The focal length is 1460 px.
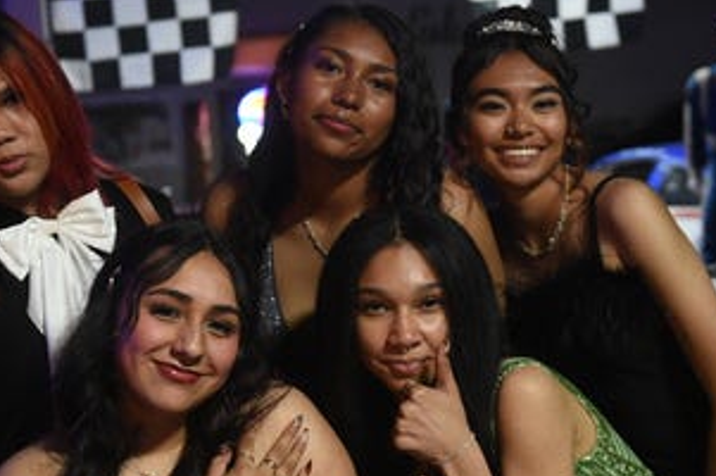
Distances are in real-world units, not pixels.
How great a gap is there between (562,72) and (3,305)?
1124 millimetres

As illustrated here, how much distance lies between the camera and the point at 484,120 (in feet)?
9.03

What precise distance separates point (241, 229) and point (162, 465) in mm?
878

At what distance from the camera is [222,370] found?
2.13 m

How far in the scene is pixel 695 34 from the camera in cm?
1785

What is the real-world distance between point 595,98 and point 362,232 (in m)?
16.0

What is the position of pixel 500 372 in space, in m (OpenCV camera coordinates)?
(0.21, 0.20, 2.14)

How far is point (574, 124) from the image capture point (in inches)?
111

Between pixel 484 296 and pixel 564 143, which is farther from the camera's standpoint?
pixel 564 143

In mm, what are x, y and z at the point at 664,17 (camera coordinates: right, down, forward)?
(3702, -2654, 17811)

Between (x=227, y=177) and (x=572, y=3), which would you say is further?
(x=572, y=3)

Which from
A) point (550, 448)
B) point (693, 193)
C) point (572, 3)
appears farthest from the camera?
point (693, 193)

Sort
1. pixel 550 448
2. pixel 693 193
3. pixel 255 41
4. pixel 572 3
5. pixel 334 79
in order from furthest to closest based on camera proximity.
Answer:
pixel 255 41
pixel 693 193
pixel 572 3
pixel 334 79
pixel 550 448

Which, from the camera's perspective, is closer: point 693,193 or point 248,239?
point 248,239

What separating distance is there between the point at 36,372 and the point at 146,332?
44 cm

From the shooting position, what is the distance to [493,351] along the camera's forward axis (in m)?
2.16

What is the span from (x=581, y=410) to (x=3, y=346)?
3.19 feet

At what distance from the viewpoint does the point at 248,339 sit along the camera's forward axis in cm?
219

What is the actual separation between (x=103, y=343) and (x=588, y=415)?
730 mm

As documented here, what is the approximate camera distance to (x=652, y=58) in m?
17.9

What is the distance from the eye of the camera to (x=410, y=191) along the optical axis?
2813 mm

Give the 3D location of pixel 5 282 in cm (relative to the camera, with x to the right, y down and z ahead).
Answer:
(-60, 8, 248)

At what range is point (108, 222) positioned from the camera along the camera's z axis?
8.44ft
